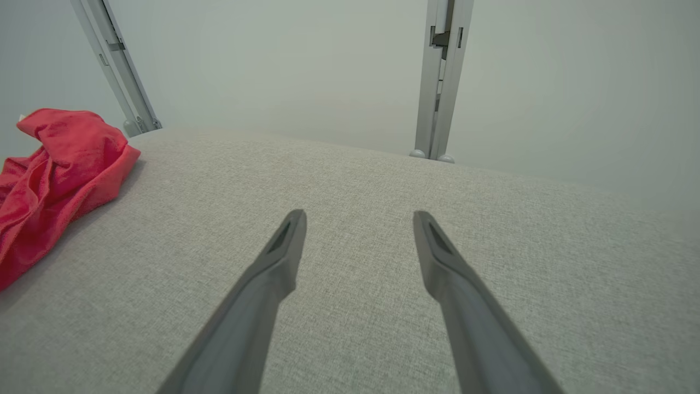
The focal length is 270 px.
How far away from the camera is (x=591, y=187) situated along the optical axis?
298 mm

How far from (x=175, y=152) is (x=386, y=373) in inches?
16.30

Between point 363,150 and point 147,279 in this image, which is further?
point 363,150

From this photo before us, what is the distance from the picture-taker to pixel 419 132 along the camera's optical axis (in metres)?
0.642

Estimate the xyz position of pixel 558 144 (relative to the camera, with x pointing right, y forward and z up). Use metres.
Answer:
(0.419, 0.534, 0.106)

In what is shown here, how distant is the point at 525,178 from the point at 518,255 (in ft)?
0.478

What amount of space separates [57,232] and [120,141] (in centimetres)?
14.9

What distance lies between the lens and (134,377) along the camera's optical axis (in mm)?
155

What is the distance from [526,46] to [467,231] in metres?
0.438

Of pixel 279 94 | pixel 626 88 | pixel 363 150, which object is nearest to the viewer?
pixel 363 150

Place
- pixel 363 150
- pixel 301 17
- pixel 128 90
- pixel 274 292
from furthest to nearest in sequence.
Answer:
pixel 128 90 → pixel 301 17 → pixel 363 150 → pixel 274 292

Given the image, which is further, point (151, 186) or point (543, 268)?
point (151, 186)

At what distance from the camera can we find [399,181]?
0.309 meters

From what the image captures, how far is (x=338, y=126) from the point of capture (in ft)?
2.346

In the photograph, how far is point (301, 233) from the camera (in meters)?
0.098

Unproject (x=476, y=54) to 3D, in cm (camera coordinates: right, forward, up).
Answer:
(24.3, 51.1, 27.2)

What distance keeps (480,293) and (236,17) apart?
822 millimetres

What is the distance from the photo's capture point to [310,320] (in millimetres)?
176

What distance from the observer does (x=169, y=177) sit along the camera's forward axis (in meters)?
0.338

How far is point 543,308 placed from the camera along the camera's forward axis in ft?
0.573

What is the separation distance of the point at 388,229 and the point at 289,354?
124 mm

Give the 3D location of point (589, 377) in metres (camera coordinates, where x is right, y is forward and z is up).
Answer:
(0.132, 0.141, -0.099)

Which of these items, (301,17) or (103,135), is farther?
(301,17)
